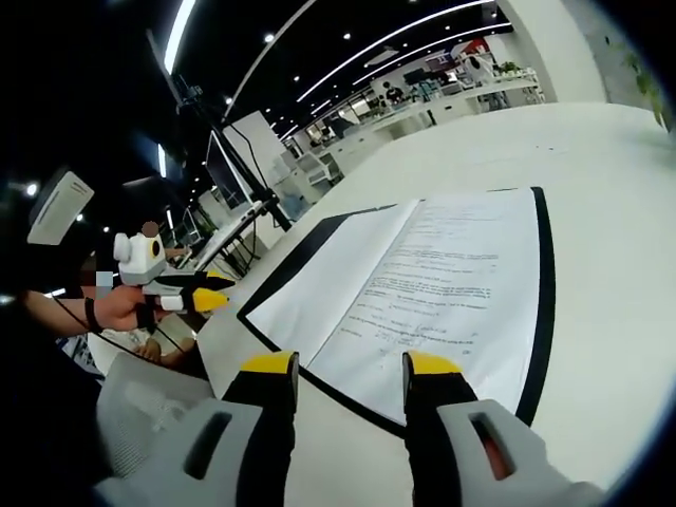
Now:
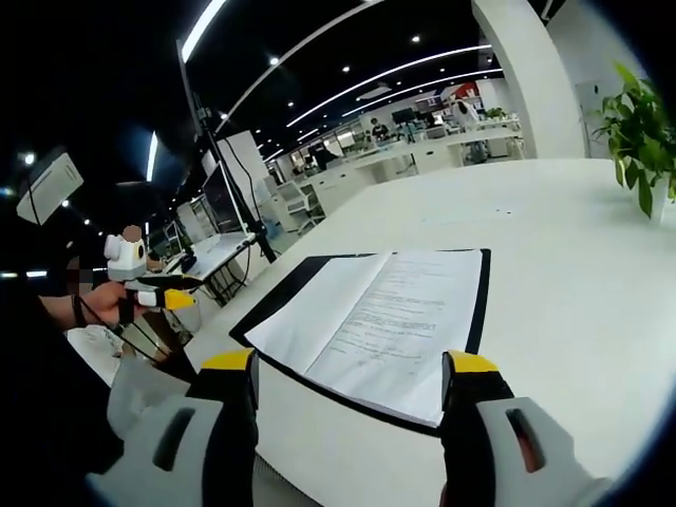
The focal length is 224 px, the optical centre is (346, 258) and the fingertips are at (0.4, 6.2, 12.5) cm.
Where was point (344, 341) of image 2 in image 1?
[360, 320]
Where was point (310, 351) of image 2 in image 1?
[316, 334]
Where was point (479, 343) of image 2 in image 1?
[553, 310]
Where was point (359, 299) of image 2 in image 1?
[381, 259]
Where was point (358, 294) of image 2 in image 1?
[380, 252]
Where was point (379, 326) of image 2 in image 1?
[409, 295]
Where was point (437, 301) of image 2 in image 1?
[488, 255]
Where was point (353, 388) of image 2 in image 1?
[370, 392]
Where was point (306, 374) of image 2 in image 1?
[309, 367]
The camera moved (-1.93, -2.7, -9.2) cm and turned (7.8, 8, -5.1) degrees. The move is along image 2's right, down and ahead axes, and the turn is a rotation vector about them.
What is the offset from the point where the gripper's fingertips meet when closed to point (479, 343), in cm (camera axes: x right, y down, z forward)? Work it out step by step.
Match in image 1: (553, 310)
Lens distortion: too large to triangulate
Depth by eye ≈ 21.4 cm
Right of the camera ≈ 15.5 cm
Down from the camera ≈ 10.0 cm
From the fingertips = (right, down, depth) - fingertips = (15.5, 10.0, 21.4) - (0.4, 6.2, 12.5) = (15.1, 3.8, 8.9) cm
Would the fingertips close on that exact spot? no
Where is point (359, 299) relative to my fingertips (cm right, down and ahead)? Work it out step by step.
Match in image 1: (381, 259)
Lens distortion: small
Without the rotation = (381, 259) rotated by (-7.8, -8, 5.1) degrees = (348, 291)
Parallax in x = 348 - 359 = -11 px
Pixels from centre = 348 - 346 = 2 px
Depth = (focal length * move right - pixels from centre * move ahead) / parallax = (224 * (-1.93) - 2 * (-9.2)) / (-11) = (-432.32 - (-18.4)) / (-11) = -413.92 / (-11) = 37.6 cm
Right of the camera ≈ 2.3 cm
Down from the camera ≈ 7.0 cm
From the fingertips = (right, down, depth) - fingertips = (2.3, 7.0, 37.6) - (0.4, 6.2, 12.5) = (1.9, 0.8, 25.1) cm
Would the fingertips close on that exact spot? no
